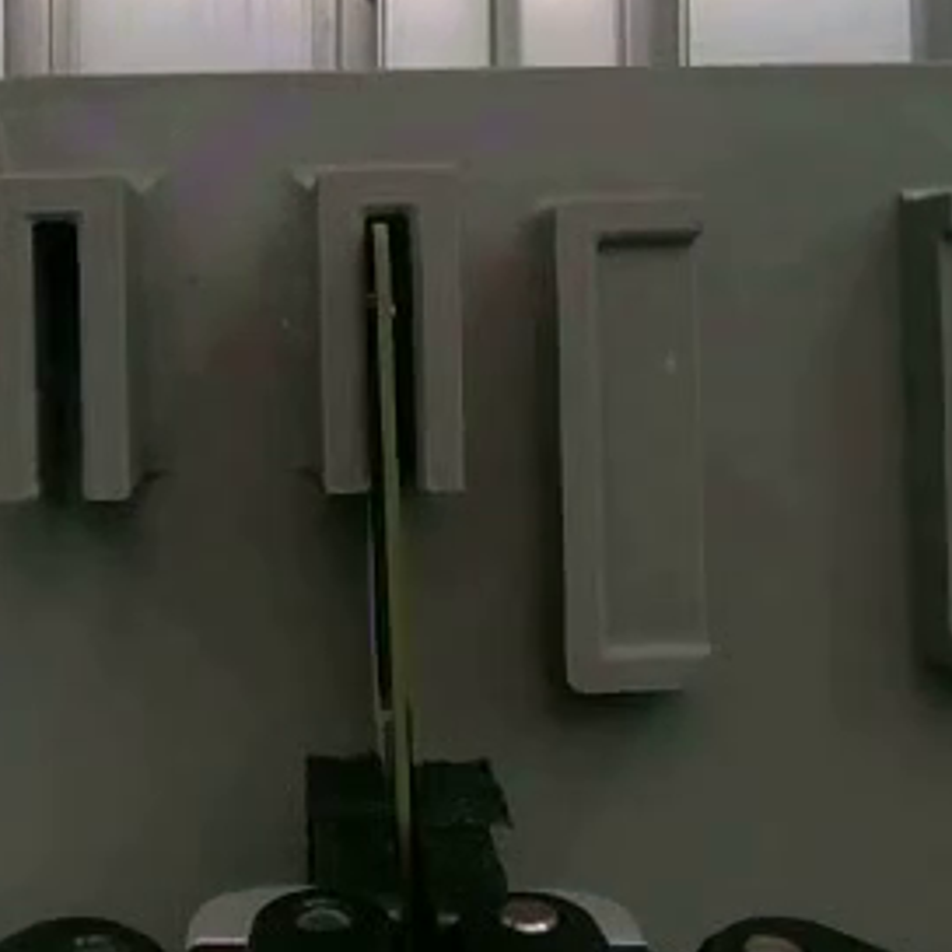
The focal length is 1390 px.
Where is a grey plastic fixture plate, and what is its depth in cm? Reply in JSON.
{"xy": [859, 596], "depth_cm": 17.3}
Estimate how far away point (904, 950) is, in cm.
17.4
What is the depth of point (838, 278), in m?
0.173
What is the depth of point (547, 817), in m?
0.172
